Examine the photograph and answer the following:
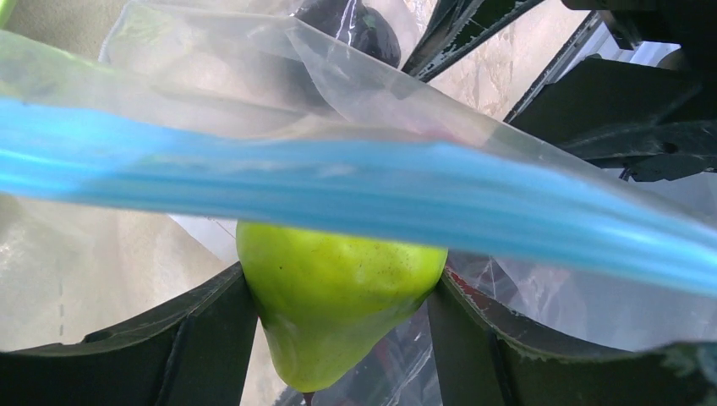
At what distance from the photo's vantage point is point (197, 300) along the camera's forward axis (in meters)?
0.10

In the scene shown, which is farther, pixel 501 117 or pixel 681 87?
pixel 501 117

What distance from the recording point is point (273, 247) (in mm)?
105

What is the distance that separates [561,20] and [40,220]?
0.44 meters

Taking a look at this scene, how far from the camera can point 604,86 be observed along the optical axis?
0.478 feet

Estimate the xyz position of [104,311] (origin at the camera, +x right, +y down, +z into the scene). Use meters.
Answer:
(-0.134, 0.055, 0.187)

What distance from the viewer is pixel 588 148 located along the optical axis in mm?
146

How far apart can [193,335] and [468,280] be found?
0.26 meters

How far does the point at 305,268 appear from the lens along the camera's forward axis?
102mm

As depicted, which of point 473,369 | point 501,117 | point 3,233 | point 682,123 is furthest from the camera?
point 501,117

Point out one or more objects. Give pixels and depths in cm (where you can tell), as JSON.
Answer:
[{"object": "strip", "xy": [338, 194]}, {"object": "green pear", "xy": [338, 288], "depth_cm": 10.3}]

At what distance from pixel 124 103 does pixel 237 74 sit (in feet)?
0.19

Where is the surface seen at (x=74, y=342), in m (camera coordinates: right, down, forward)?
(-0.145, 0.069, 0.182)

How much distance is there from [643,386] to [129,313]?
22.2 centimetres

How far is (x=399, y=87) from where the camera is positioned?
0.561ft

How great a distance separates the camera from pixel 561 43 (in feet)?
1.20

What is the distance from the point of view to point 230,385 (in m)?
0.11

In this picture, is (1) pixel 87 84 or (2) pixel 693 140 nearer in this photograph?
(2) pixel 693 140
